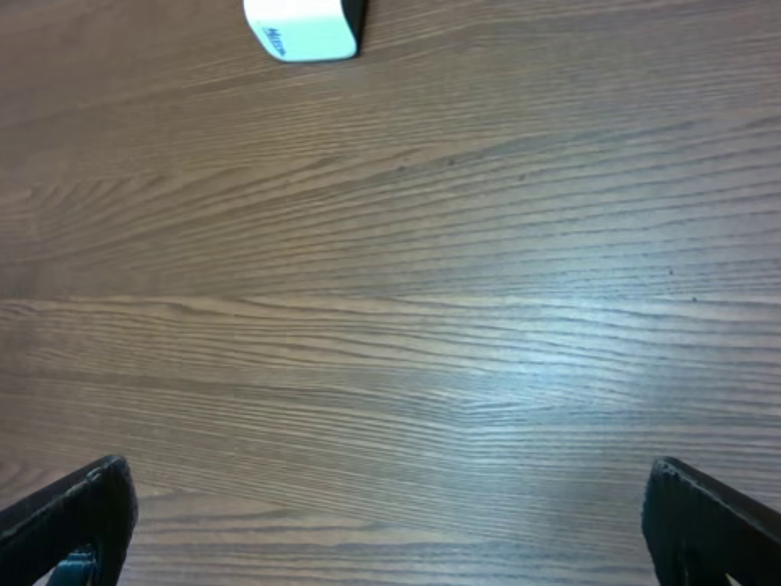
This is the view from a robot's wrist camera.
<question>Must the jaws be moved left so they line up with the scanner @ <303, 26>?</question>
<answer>yes</answer>
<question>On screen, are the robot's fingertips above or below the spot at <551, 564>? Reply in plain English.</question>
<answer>In the picture, the robot's fingertips are above the spot at <551, 564>.</answer>
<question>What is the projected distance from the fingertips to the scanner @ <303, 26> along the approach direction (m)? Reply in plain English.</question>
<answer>Ignoring sideways offset, the scanner @ <303, 26> is ahead of the fingertips along the tool axis by 0.404 metres.</answer>
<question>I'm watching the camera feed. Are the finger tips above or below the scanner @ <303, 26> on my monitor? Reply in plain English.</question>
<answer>In the picture, the finger tips are below the scanner @ <303, 26>.</answer>
